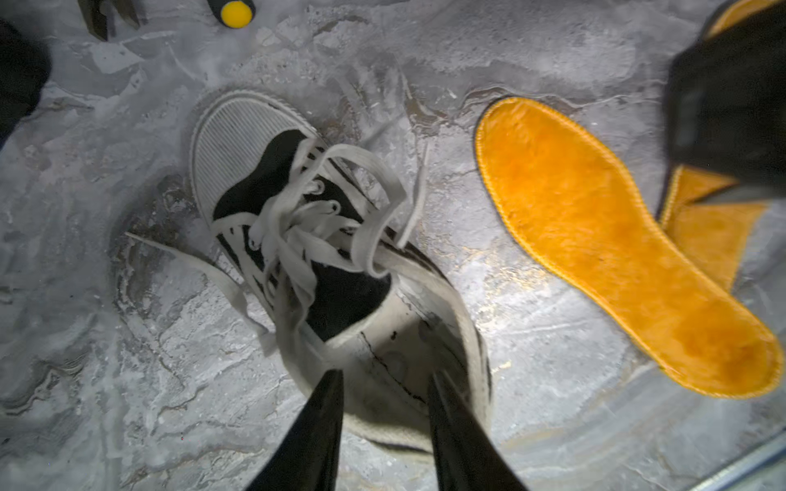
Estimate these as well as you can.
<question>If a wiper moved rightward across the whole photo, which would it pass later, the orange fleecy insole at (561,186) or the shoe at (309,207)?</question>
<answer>The orange fleecy insole</answer>
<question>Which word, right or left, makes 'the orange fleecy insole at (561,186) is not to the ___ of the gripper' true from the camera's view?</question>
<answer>Left</answer>
